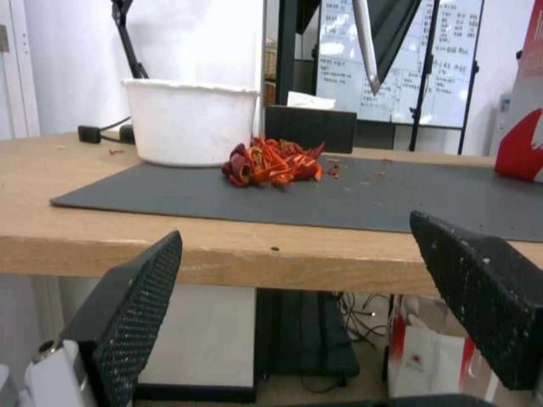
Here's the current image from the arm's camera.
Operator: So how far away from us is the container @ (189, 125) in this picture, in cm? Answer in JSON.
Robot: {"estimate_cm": 37.7}
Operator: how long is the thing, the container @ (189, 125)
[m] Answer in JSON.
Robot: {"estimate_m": 0.177}
